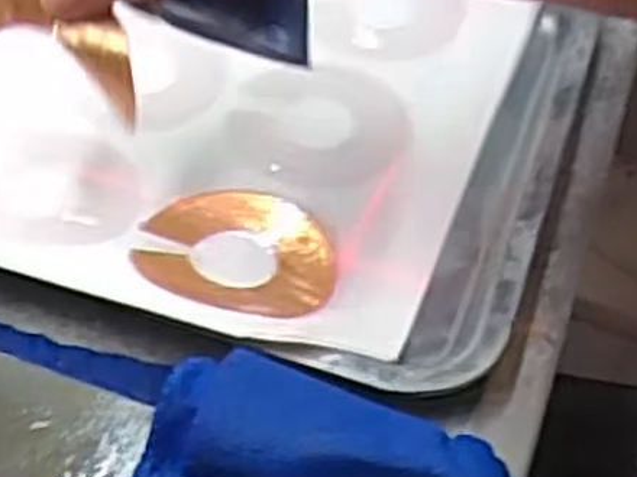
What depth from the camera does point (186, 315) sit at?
39.0 centimetres

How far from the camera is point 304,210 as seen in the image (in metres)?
0.464

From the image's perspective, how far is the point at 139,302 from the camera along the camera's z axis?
39.5 cm

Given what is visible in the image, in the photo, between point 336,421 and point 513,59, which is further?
point 513,59

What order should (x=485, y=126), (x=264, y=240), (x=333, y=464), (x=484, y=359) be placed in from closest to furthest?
(x=333, y=464), (x=484, y=359), (x=264, y=240), (x=485, y=126)

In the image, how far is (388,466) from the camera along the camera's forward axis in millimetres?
339

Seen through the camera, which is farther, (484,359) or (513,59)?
(513,59)

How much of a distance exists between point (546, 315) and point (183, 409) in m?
0.159

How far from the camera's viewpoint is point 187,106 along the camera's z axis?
0.501 m

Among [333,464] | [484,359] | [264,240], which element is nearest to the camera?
[333,464]

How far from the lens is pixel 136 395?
0.392m

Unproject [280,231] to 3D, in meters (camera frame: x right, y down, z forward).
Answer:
(-0.017, -0.003, 0.452)

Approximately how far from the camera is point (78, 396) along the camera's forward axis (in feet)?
1.260

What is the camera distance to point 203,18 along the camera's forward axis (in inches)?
14.83

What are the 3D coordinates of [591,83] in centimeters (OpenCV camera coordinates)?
(13.0, -7.5, 52.5)

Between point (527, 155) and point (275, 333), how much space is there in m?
0.157

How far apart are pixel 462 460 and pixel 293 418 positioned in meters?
0.055

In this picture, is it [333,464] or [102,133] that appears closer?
[333,464]

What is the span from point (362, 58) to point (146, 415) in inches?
9.21

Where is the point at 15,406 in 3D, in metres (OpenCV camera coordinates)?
(-0.111, 0.062, 0.380)

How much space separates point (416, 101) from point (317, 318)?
15.5 cm

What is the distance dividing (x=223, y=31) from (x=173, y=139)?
0.120 m

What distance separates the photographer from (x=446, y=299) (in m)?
0.438
